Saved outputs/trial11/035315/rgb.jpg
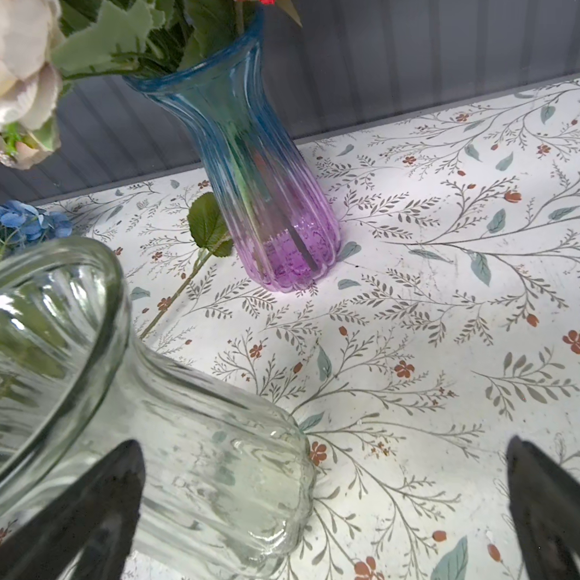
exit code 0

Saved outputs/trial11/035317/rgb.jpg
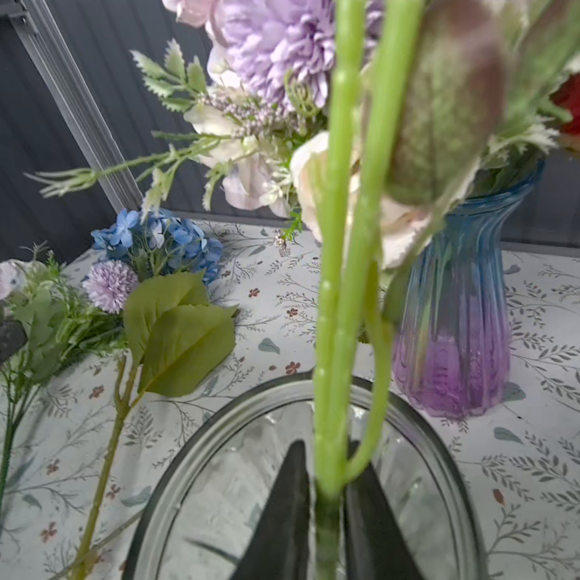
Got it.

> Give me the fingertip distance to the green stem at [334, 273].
0.050 metres
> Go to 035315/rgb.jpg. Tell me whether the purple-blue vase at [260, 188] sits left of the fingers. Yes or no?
yes
